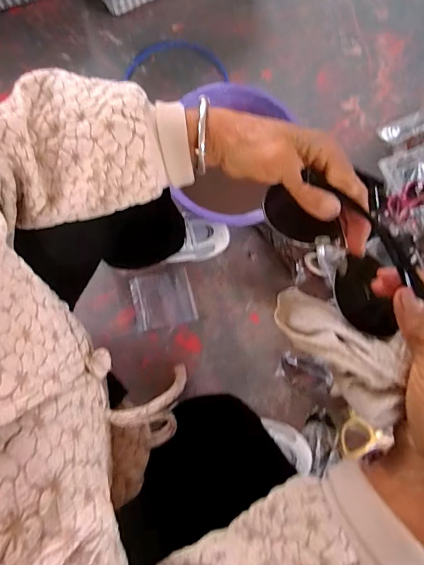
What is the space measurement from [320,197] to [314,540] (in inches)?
7.59

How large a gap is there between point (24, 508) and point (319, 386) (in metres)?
0.654

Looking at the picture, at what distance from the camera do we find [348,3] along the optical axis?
925 millimetres

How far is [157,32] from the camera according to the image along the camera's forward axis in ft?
2.848

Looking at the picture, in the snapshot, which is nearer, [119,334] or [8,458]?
[8,458]

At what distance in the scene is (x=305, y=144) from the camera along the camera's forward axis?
0.855 feet

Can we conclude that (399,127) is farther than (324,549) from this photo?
Yes

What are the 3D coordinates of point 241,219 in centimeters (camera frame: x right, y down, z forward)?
(5.4, -12.5, 71.1)

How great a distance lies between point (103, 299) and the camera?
2.482 feet

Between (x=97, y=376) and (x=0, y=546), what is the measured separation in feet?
0.430

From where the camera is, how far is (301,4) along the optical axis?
0.921 m

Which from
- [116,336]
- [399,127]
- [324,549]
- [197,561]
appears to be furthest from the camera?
[399,127]

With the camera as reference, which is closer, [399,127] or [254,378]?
[254,378]

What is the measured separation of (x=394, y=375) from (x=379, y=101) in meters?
0.845

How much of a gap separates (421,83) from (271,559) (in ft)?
3.357

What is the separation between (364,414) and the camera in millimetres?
254

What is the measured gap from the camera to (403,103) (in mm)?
874

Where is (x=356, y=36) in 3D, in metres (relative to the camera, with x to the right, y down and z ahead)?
(0.375, -0.637, 0.902)

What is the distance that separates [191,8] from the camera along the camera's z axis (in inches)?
35.11

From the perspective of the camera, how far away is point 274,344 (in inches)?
30.74

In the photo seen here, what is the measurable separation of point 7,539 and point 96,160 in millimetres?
211

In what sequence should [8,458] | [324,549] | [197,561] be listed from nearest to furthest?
[8,458] → [324,549] → [197,561]

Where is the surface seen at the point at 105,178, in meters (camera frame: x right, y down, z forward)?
(-0.082, -0.082, 0.284)
